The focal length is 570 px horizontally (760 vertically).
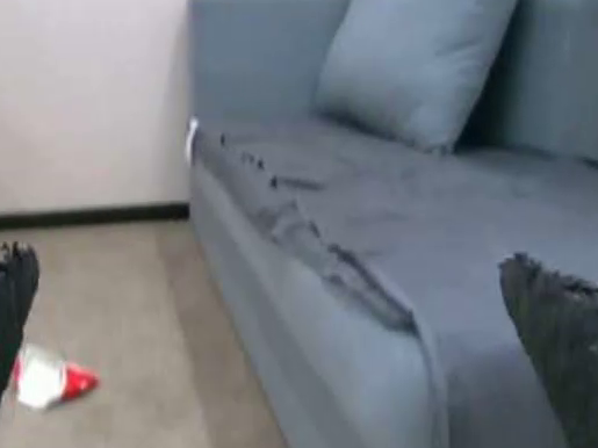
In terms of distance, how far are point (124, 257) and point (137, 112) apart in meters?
0.415

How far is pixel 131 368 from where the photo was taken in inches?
44.22

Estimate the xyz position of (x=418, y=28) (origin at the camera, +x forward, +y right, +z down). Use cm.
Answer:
(138.4, 27.1, -33.8)

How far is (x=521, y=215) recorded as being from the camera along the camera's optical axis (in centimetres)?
91.0

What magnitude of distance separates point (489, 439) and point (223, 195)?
0.803 m

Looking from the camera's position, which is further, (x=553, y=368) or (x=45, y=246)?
(x=45, y=246)

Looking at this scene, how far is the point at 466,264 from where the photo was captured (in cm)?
70.8

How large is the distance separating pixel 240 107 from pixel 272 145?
55.6 centimetres

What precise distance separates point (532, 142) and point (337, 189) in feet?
1.993

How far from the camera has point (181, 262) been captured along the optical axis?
1.631m

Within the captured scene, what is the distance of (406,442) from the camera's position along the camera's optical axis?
1.801 feet

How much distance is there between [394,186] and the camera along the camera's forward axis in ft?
3.355

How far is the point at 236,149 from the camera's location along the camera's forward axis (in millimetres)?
1213

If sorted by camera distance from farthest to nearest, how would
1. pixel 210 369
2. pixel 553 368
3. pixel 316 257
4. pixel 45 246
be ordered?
pixel 45 246
pixel 210 369
pixel 316 257
pixel 553 368

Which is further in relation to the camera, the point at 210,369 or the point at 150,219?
the point at 150,219

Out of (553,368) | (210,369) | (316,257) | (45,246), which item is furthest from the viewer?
(45,246)

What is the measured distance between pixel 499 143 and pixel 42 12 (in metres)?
1.345

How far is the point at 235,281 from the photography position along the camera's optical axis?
1188mm

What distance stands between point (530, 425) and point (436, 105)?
827 millimetres

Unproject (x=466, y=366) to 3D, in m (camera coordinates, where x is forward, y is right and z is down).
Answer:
(0.533, 0.150, 0.098)

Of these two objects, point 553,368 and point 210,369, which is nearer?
point 553,368

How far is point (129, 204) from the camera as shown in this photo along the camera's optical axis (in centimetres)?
189.3

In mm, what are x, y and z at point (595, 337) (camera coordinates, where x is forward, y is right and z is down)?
(105, 51, 15)
